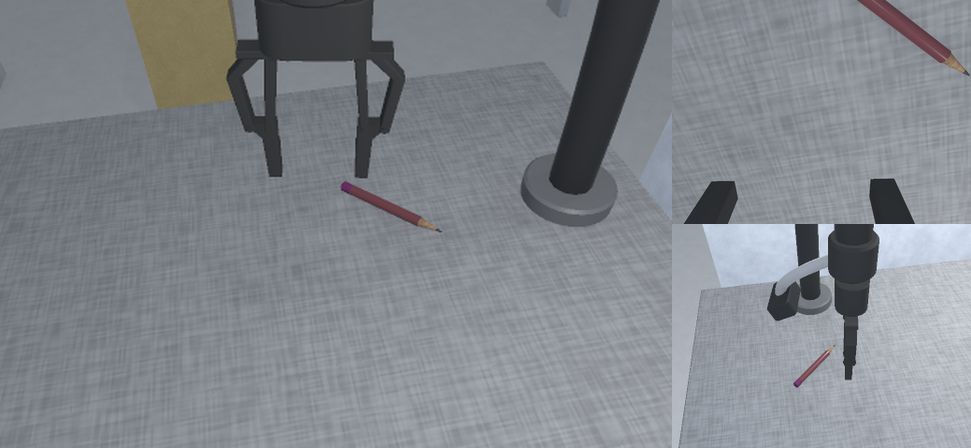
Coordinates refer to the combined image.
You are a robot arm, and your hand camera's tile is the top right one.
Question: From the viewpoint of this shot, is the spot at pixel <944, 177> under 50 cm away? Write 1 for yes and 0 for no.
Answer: 1

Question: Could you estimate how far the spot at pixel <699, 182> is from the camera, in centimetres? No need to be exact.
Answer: 24 cm

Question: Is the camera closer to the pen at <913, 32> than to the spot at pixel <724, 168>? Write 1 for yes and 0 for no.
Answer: 1

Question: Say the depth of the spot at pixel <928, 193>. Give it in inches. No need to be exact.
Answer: 10 in

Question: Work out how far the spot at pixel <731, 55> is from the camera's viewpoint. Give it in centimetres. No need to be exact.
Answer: 19 cm

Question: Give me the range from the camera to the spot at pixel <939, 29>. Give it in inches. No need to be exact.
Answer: 7 in

